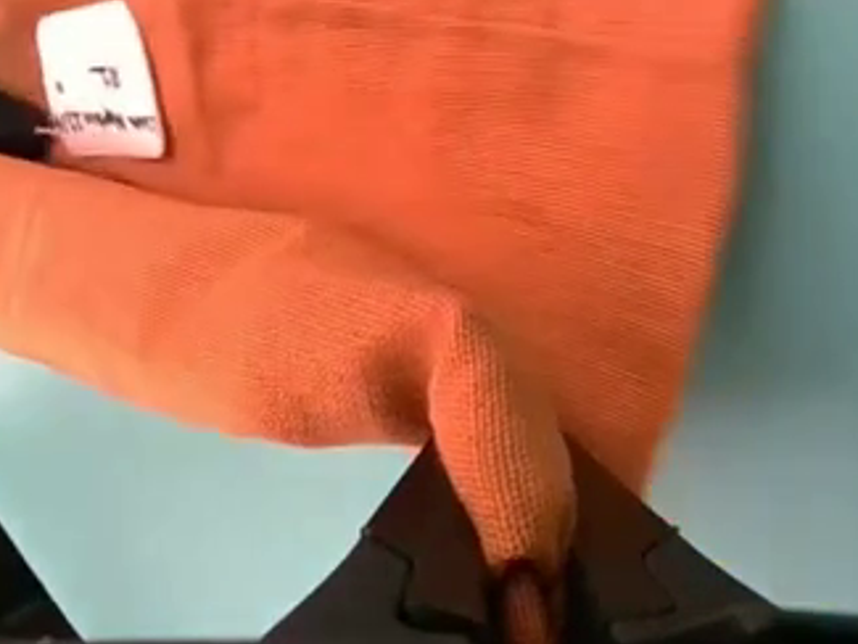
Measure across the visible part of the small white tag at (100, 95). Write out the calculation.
Real size ≈ 3.7 cm
Opposite edges: (81, 5), (114, 157)
Size in pixels = √((114 − 81)² + (157 − 5)²) = 156 px
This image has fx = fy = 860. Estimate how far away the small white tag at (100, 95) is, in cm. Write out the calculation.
Depth = focal length × real size ÷ size in pixels = 860 × 3.7 ÷ 156 = 20.4 cm
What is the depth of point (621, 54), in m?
0.129
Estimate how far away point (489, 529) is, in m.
0.080
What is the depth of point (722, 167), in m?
0.126
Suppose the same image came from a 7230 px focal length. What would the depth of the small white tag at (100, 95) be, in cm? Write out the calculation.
Depth = focal length × real size ÷ size in pixels = 7230 × 3.7 ÷ 156 = 171.5 cm
